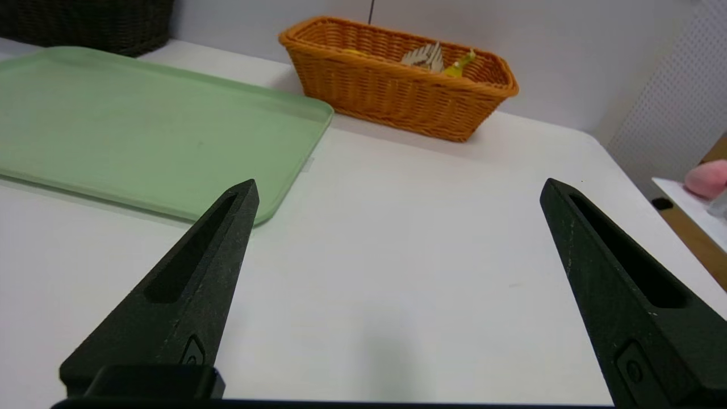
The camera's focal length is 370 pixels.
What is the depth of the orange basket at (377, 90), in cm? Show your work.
True size: about 25.1 cm
Opposite edges: (290, 56), (500, 102)
Size in pixels = sqrt((500 - 290)^2 + (102 - 56)^2) = 215 px
Distance from the camera = focal length * true size / size in pixels = 370 * 25.1 / 215 = 43.2 cm
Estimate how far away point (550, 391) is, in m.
0.215
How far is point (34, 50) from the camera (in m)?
0.498
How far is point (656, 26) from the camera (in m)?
0.523
